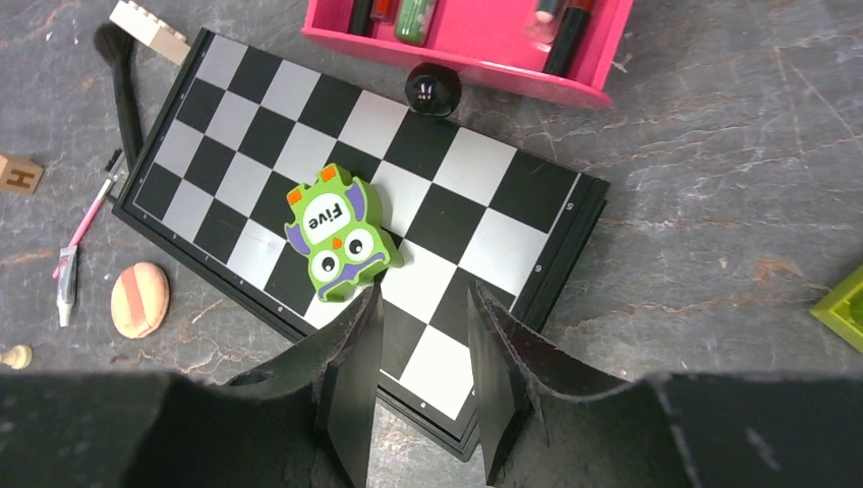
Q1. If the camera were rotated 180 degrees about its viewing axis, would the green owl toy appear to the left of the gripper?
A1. No

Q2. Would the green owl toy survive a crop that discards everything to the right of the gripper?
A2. Yes

